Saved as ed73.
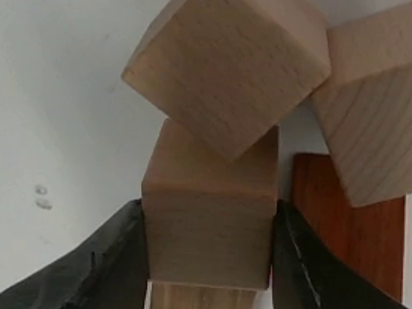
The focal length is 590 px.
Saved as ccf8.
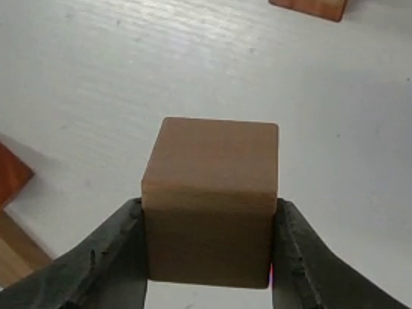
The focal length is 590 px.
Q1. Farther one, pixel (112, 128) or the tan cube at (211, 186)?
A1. Pixel (112, 128).

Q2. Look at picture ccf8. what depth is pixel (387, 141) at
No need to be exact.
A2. 26cm.

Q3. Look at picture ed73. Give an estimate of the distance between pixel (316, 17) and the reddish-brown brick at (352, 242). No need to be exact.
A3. 6cm.

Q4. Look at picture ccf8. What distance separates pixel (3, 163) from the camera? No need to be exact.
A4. 31cm.

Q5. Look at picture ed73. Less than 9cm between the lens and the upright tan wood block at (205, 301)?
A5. No.

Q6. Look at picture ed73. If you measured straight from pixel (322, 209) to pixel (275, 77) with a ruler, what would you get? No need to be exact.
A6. 5cm.

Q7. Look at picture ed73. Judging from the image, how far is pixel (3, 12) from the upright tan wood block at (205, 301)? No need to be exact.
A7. 9cm.

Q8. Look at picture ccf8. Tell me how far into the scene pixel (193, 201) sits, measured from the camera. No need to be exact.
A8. 13cm.

